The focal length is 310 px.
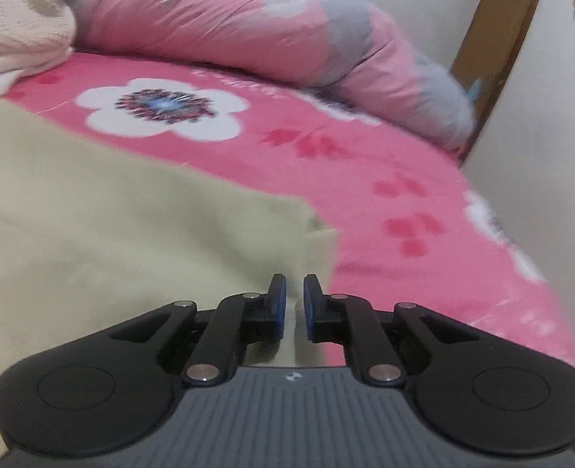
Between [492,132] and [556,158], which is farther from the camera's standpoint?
[492,132]

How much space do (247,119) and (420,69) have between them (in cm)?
53.2

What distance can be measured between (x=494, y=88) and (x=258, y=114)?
1.821 metres

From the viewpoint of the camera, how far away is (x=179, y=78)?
0.490 m

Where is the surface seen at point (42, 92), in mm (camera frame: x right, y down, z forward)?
(-380, -208, 325)

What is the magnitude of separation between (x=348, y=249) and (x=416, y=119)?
0.589 metres

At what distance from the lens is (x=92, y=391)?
0.155ft

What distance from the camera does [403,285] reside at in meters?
0.250

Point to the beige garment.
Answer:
[101, 222]

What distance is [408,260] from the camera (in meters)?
0.282

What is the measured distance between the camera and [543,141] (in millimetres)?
1050

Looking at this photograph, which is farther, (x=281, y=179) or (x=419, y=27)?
(x=419, y=27)

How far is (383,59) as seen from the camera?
630mm

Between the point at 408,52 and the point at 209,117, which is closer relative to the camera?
the point at 209,117

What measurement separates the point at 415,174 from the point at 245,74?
1.404ft

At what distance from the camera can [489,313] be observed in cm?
24.7

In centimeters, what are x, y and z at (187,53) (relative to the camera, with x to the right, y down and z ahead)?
(-20.6, -36.2, 52.8)

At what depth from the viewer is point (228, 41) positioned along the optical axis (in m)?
0.518
